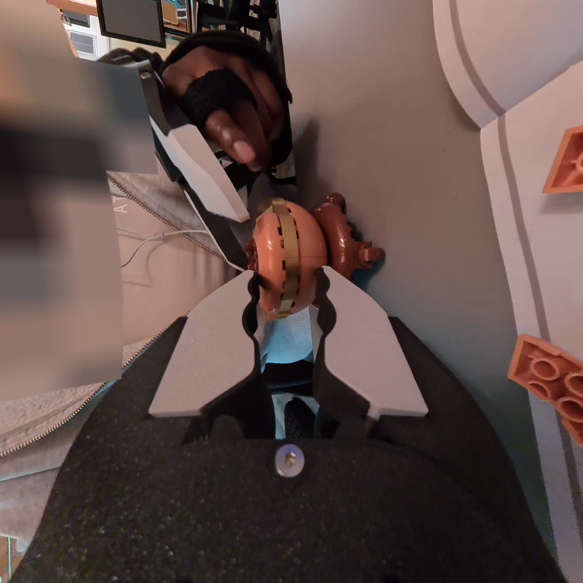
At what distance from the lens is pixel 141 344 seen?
23.3 centimetres

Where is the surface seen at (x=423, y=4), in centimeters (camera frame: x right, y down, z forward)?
(6.1, -13.2, 11.3)

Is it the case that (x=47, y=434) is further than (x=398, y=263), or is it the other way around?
(x=47, y=434)

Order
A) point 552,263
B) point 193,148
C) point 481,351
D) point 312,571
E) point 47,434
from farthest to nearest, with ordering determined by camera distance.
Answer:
point 47,434, point 193,148, point 481,351, point 552,263, point 312,571

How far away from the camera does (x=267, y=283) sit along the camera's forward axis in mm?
133

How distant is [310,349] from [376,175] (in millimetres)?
268

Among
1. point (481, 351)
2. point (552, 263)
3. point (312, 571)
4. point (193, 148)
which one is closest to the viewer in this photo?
point (312, 571)

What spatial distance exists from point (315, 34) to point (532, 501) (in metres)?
0.322

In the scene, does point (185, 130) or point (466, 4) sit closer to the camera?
point (466, 4)

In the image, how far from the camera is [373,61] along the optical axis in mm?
144

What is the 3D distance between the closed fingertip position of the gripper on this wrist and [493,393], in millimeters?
106

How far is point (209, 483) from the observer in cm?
4.6

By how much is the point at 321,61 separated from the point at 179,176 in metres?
0.150

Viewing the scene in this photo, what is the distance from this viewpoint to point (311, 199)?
0.235 m

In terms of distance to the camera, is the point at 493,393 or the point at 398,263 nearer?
the point at 493,393

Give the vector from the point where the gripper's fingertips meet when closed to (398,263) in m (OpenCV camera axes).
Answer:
(0.062, -0.006, -0.006)

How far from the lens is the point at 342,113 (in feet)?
0.585

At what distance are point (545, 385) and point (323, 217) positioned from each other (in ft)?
0.419

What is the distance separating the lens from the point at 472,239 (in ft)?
0.328

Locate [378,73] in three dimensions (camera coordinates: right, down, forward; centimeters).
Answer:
(5.1, -12.6, 14.2)

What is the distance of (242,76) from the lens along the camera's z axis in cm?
16.0

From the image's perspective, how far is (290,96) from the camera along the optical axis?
0.615 feet

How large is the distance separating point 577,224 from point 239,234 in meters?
0.185

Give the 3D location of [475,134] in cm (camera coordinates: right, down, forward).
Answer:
(7.2, -6.2, 9.6)

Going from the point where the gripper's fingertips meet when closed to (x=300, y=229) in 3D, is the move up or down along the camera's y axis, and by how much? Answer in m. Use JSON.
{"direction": "up", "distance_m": 0.024}

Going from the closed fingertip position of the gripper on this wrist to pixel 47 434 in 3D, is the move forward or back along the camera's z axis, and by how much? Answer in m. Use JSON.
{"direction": "forward", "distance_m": 0.066}

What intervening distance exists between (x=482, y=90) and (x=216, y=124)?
0.118 meters
